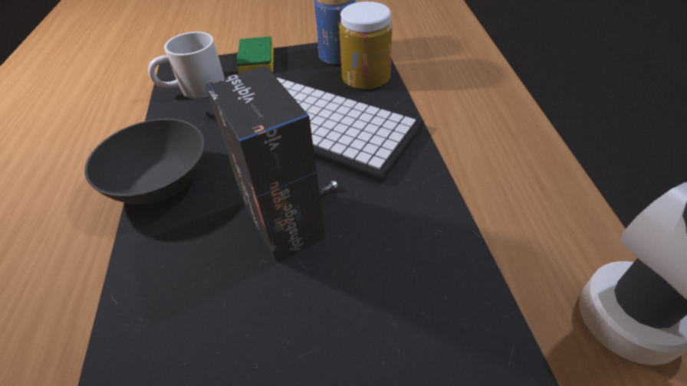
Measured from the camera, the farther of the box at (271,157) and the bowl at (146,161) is the bowl.
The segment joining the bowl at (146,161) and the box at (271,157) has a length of 29.2 cm.
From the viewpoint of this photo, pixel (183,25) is 86.3 cm away.
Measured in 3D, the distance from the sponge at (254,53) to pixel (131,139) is 27.0 cm.
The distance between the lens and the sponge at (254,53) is 71.7 cm.
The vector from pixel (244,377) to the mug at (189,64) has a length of 46.9 cm.
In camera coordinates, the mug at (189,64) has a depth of 63.1 cm.
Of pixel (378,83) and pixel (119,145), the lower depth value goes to pixel (119,145).
